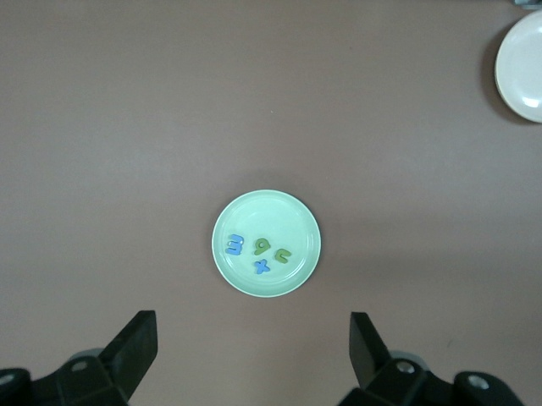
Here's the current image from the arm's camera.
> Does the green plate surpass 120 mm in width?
yes
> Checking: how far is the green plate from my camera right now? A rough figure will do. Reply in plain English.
The range from the camera to the green plate is 623 mm.
